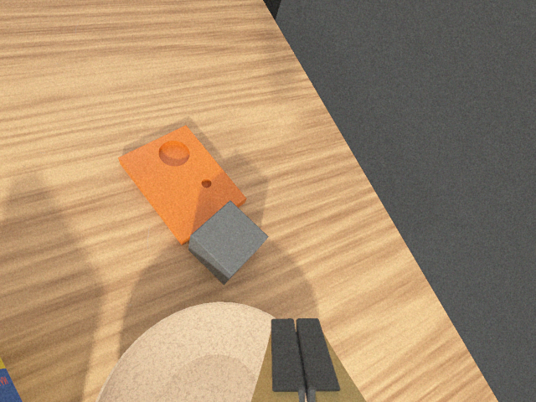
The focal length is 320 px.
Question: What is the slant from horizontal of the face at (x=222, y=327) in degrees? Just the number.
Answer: 40

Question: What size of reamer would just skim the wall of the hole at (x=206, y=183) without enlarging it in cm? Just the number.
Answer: 0.8

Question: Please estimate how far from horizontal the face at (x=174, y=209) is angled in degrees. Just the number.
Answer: 0

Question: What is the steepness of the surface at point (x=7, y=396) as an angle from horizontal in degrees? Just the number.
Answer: 90

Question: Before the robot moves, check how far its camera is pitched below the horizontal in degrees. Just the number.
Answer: 61

